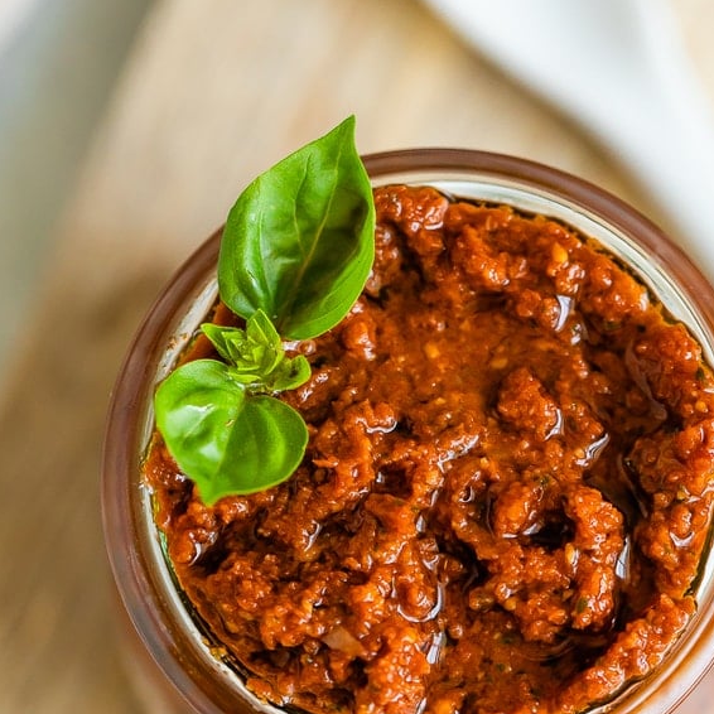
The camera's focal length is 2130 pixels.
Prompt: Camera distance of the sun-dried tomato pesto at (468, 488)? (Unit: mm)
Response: 253 millimetres

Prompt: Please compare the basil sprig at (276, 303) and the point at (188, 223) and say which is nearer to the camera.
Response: the basil sprig at (276, 303)

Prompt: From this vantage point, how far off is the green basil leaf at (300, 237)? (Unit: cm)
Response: 25.4 centimetres

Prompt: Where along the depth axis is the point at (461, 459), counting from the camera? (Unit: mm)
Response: 253 millimetres

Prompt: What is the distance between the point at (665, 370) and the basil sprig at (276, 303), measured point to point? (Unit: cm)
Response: 4.7 centimetres

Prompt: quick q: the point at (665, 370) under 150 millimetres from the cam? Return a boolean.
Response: false

